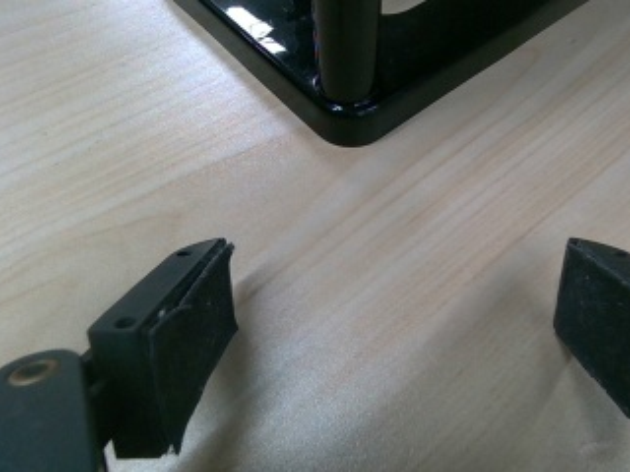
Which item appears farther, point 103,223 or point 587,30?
point 587,30

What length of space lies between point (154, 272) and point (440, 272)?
0.221 ft

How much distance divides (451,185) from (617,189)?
0.05 m

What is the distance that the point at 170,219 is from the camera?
0.12 m

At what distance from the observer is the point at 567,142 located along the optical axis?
12.5cm

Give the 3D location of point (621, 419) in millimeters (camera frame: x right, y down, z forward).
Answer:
(68, 41, 88)

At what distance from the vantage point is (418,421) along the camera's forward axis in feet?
0.30

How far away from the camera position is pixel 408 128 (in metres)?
0.13

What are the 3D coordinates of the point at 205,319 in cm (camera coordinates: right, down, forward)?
(-1.9, 1.5, 7.9)

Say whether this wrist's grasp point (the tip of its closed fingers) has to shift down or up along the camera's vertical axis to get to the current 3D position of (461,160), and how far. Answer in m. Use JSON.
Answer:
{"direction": "up", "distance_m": 0.030}

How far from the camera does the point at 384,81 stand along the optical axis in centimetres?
12.4

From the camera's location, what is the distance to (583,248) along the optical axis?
0.254 ft

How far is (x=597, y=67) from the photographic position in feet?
0.46

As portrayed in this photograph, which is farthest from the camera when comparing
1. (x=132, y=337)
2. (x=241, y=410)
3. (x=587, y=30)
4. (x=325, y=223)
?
(x=587, y=30)

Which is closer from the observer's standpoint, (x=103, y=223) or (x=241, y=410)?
(x=241, y=410)

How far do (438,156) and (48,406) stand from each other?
0.357ft

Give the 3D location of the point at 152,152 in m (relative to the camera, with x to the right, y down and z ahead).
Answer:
(-0.049, -0.025, 0.133)

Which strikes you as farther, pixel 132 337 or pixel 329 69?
pixel 329 69

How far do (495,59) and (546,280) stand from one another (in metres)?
0.08

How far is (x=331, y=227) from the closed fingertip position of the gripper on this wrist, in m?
0.02

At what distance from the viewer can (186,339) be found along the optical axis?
0.07 metres

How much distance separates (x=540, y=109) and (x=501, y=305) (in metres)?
0.07

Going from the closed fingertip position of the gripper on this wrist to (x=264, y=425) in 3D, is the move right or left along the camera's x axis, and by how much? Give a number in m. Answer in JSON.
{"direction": "left", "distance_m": 0.031}

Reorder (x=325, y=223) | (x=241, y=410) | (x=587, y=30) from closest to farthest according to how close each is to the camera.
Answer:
(x=241, y=410)
(x=325, y=223)
(x=587, y=30)

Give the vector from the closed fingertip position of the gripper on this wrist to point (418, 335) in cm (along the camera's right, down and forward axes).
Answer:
(0.5, 1.6, -1.2)

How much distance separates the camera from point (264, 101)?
5.53 inches

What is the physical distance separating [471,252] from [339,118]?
0.05 m
